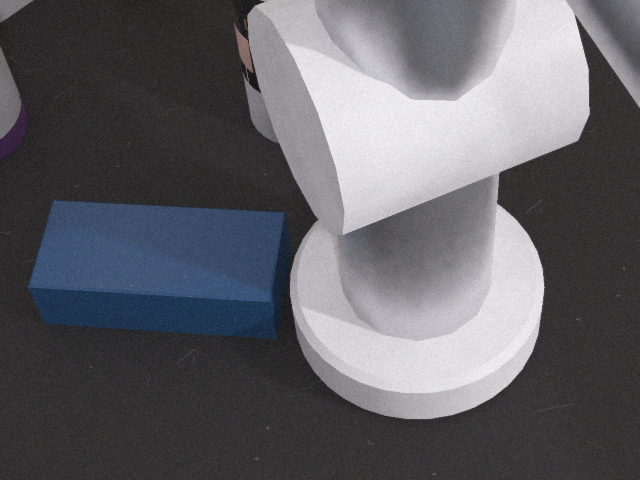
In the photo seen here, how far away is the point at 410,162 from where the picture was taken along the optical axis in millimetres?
470

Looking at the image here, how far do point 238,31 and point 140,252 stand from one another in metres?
0.131

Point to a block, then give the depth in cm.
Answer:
[162,268], 63.8 cm

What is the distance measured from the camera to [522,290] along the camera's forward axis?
2.034 ft

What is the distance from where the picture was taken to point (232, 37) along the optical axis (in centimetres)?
78.1

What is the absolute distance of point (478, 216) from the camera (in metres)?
0.543

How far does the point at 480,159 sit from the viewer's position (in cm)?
48.4

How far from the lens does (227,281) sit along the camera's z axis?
63.1 cm

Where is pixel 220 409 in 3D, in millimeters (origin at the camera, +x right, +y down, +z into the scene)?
(-50, 86, 633)

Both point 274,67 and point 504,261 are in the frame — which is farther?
point 504,261

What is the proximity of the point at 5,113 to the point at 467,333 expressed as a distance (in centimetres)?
30.0

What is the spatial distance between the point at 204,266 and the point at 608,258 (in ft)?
0.704

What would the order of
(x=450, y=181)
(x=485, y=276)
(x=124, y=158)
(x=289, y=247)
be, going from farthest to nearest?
(x=124, y=158) > (x=289, y=247) > (x=485, y=276) > (x=450, y=181)

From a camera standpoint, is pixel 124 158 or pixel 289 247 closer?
pixel 289 247

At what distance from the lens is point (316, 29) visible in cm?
46.2

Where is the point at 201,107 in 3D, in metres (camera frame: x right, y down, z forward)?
(-0.071, -0.079, 0.750)

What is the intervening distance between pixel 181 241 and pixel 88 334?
2.87 inches

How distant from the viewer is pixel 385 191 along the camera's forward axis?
474 mm
